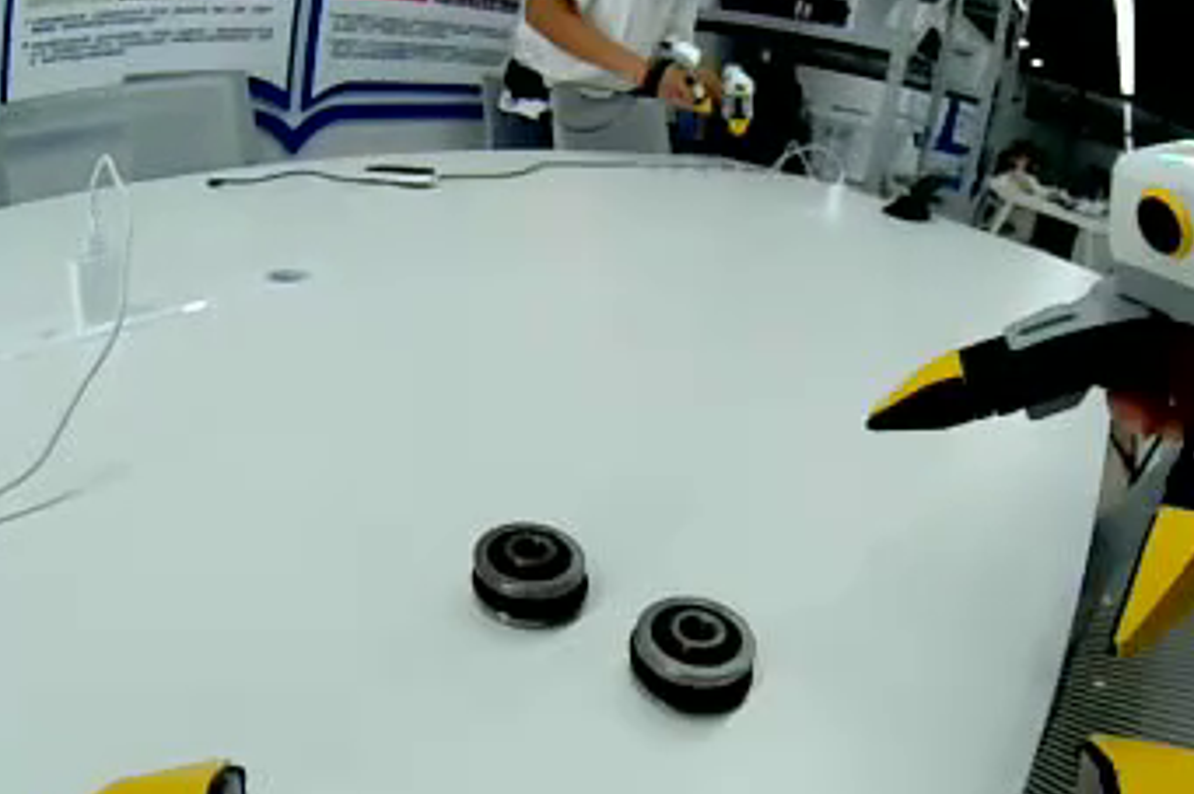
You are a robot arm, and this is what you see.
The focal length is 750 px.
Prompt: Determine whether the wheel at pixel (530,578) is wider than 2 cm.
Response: yep

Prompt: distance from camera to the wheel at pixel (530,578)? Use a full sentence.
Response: The depth of the wheel at pixel (530,578) is 259 mm.

